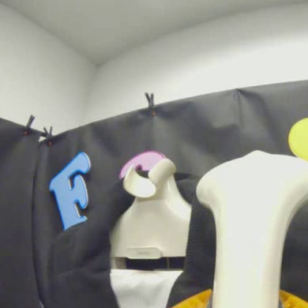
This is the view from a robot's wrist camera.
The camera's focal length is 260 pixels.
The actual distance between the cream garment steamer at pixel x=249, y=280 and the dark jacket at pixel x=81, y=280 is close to 24.3 cm.
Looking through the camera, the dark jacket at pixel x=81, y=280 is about 27.1 cm away.
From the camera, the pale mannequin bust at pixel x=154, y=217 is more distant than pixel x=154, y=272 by 4.3 cm.
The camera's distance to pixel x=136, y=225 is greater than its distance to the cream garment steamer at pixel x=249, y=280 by 20.9 cm.
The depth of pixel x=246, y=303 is 8.8 cm.
